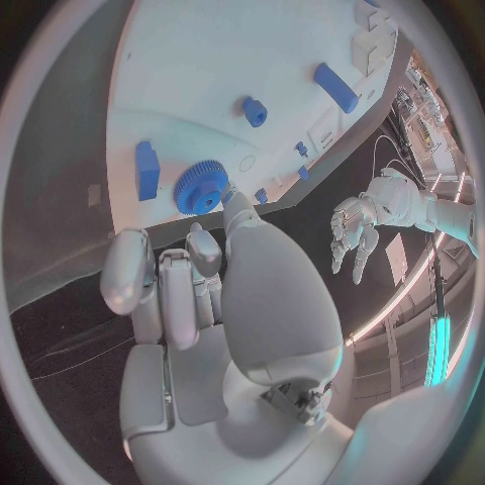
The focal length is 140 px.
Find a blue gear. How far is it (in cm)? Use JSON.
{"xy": [197, 191], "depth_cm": 12.5}
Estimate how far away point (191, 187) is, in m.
0.122
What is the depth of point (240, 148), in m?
0.132
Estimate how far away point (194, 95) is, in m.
0.065
